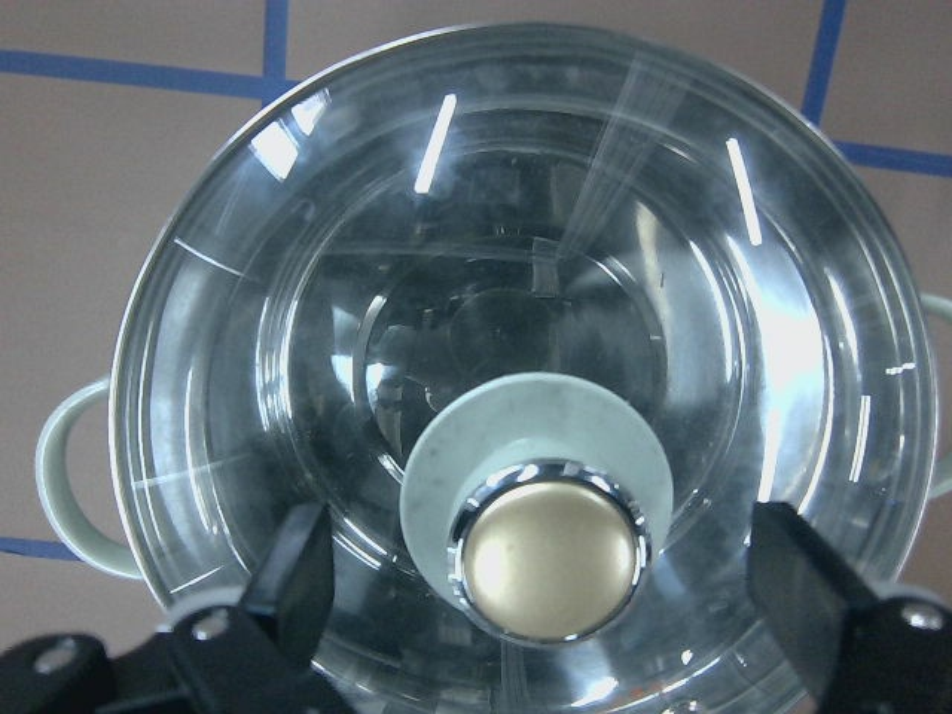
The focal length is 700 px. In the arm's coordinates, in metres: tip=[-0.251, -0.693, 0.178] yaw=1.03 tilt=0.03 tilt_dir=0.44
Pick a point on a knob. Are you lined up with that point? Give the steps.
Knob: at (552, 554)
Spot straight below the gripper: (538, 523)
Error right in the image: about 0.002 m
Error up in the image: about 0.000 m
Image right, in the arm's axes = (cos(yaw), sin(yaw)) = (cos(1.03), sin(1.03)) = (0.515, 0.857)
Image up, in the arm's axes = (-sin(yaw), cos(yaw)) = (-0.857, 0.515)
Move = error right * image right + error up * image up = 0.002 * (0.515, 0.857) + 0.000 * (-0.857, 0.515) = (0.001, 0.002) m
Goal = tip + move = (-0.251, -0.693) + (0.001, 0.002) = (-0.250, -0.691) m
Distance to move = sqrt(0.001^2 + 0.002^2) = 0.002 m
Lined up (within 0.02 m)? 0.002 < 0.02, so yes
